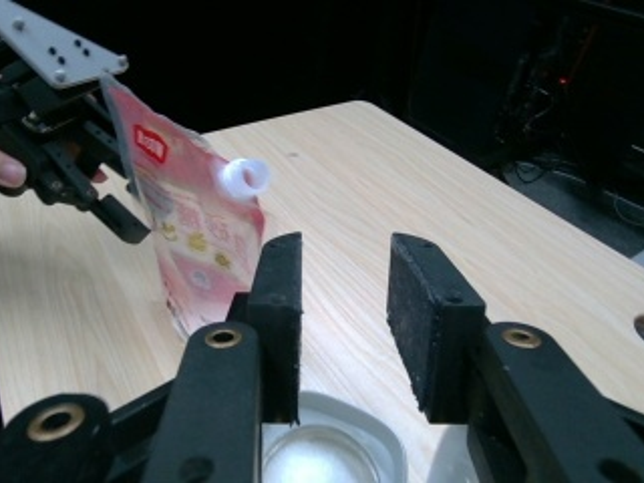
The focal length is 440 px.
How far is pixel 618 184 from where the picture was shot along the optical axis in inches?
71.56

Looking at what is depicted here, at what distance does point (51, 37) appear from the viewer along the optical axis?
25.8 centimetres

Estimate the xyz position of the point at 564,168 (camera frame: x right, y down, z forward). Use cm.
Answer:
(102.0, -31.0, 186.1)

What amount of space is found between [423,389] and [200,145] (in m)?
0.19

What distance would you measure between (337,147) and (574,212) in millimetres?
1445

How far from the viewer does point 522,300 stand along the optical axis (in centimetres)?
43.8

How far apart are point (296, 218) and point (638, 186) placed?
1.90 meters

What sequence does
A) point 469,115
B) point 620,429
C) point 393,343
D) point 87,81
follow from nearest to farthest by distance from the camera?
point 620,429, point 87,81, point 393,343, point 469,115

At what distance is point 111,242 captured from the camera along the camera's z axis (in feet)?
1.45

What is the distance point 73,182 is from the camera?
0.29m

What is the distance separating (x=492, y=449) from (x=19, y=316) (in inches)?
16.26

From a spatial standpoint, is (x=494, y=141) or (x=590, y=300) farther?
(x=494, y=141)

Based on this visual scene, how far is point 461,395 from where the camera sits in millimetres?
80

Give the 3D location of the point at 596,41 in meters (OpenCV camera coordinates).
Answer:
(1.030, -0.753, 1.658)

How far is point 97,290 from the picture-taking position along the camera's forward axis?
1.297ft

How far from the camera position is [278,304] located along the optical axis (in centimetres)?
7.4

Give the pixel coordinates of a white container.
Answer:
(327,453)

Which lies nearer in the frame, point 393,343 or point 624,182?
point 393,343
